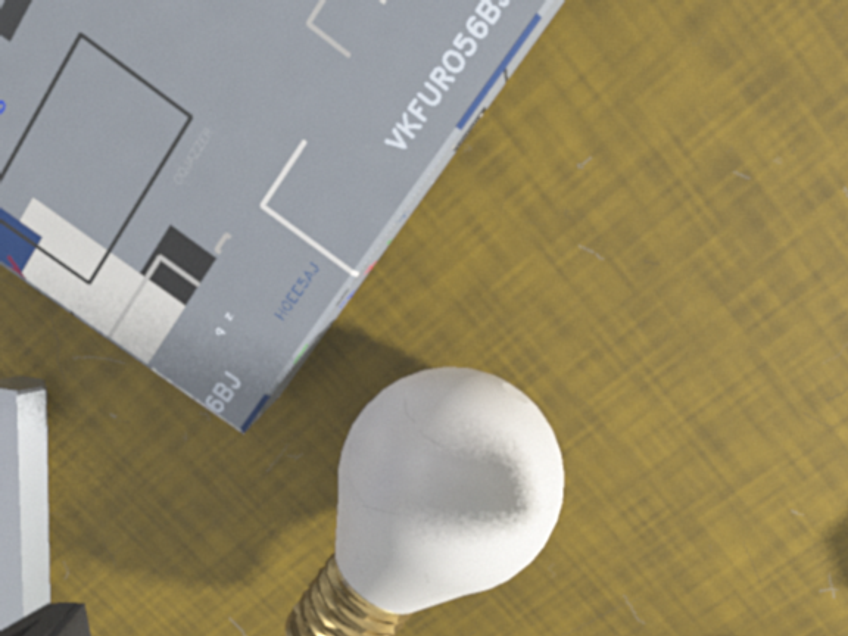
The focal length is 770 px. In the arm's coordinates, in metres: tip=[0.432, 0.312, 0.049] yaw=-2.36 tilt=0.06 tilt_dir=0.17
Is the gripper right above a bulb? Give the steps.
Bulb: at (427, 511)
Going straight down, the gripper lands at: (487, 548)
Gap right in the image ≈ -0.009 m
Gap up in the image ≈ 0.006 m
Image right, in the arm's axes = (cos(yaw), sin(yaw)) = (cos(-2.36), sin(-2.36)) = (-0.710, -0.704)
Image up, in the arm's axes = (-sin(yaw), cos(yaw)) = (0.704, -0.710)
Move = gap right × image right + gap up × image up = -0.009 × (-0.710, -0.704) + 0.006 × (0.704, -0.710) = (0.011, 0.002) m
Target = tip + move = (0.432, 0.312) + (0.011, 0.002) = (0.443, 0.314) m
Length of the move = √(0.011² + 0.002²) = 0.011 m
Lined up (within 0.02 m)? 0.011 < 0.02, so yes
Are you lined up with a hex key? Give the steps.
Hex key: at (28, 510)
Going straight down, the gripper lands at: (487, 548)
Gap right in the image ≈ -0.086 m
Gap up in the image ≈ -0.008 m (measured parallel to the ground, though from here the point appears above the landing spot)
Image right, in the arm's axes = (cos(yaw), sin(yaw)) = (cos(-2.36), sin(-2.36)) = (-0.710, -0.704)
Image up, in the arm's axes = (-sin(yaw), cos(yaw)) = (0.704, -0.710)
Move = gap right × image right + gap up × image up = -0.086 × (-0.710, -0.704) + (-0.008) × (0.704, -0.710) = (0.055, 0.066) m
Target = tip + move = (0.432, 0.312) + (0.055, 0.066) = (0.487, 0.378) m
Length of the move = √(0.055² + 0.066²) = 0.086 m
Lined up (within 0.02 m)? 0.086 ≥ 0.02, so no
